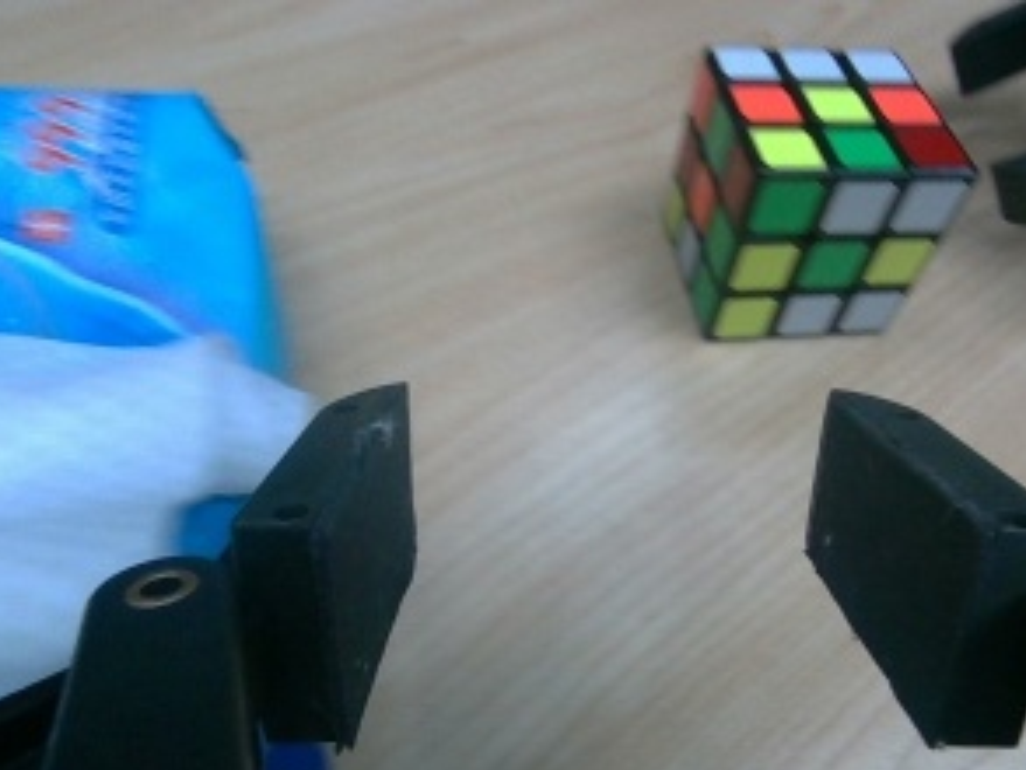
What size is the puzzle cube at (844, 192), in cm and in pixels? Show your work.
Physical span ≈ 7.7 cm
Edges: (674, 192), (968, 192)
Span in pixels = 968 - 674 = 294 px
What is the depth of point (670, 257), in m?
0.24
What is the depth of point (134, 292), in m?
0.14
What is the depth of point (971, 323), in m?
0.23
